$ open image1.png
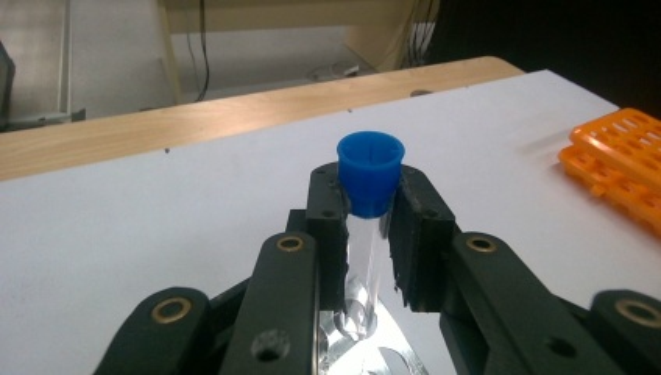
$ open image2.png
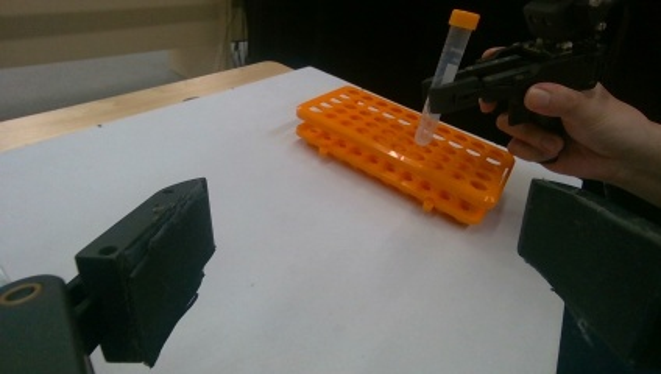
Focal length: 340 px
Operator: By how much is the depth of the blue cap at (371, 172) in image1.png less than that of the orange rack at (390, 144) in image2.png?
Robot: 28 centimeters.
